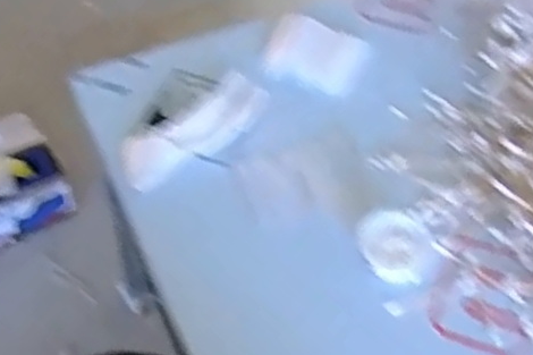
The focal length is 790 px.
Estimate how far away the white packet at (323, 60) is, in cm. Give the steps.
Opposite edges: (269, 38), (361, 77)
True size ≈ 9.3 cm
Size in pixels = √((361 − 269)² + (77 − 38)²) = 100 px
Distance = focal length × true size / size in pixels = 790 × 9.3 / 100 = 73.5 cm
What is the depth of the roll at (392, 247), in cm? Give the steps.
Opposite edges: (357, 247), (435, 247)
True size ≈ 6.0 cm
Size in pixels = 435 − 357 = 78 px
Distance = focal length × true size / size in pixels = 790 × 6.0 / 78 = 60.8 cm
